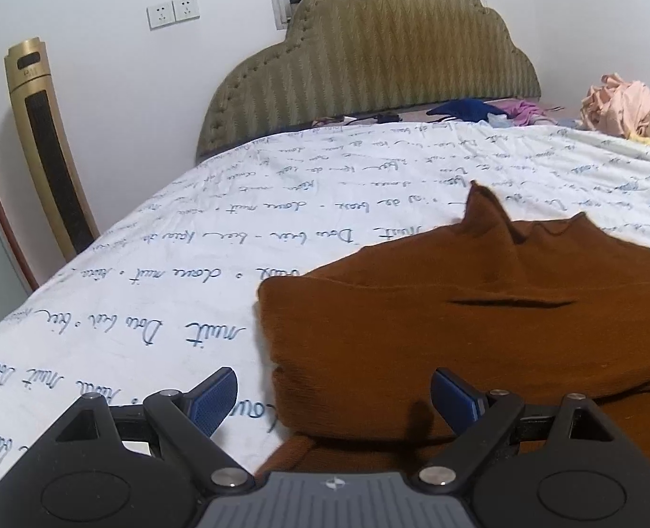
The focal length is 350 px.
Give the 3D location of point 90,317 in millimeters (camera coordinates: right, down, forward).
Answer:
(-208, 44, 261)

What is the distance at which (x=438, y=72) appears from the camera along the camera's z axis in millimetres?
1427

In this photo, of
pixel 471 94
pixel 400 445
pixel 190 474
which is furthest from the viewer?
pixel 471 94

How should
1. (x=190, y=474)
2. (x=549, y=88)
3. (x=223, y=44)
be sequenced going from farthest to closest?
(x=549, y=88) → (x=223, y=44) → (x=190, y=474)

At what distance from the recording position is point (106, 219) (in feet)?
3.435

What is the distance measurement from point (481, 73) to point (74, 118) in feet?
6.053

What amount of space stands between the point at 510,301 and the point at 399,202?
0.207m

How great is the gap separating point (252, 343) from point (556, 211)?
35.1 cm

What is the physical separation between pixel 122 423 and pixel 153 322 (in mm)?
189

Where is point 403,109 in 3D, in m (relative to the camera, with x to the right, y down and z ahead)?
(0.336, -0.680, 1.418)

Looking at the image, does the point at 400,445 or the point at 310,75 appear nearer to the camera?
the point at 400,445

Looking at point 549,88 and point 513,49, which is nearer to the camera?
point 513,49

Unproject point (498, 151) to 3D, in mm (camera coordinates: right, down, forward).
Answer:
(302, -202, 547)

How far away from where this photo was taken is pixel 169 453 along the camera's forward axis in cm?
7.1

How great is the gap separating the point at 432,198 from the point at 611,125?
86.4 cm

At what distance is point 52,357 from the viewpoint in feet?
0.728

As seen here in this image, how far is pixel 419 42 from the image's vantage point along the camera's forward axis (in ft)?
4.320

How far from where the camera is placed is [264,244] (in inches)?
13.41

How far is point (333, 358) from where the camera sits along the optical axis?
185 mm

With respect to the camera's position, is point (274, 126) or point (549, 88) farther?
point (549, 88)

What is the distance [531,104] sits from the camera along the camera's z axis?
1058mm

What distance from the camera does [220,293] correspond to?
282mm

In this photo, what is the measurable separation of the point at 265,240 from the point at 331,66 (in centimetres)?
111.1
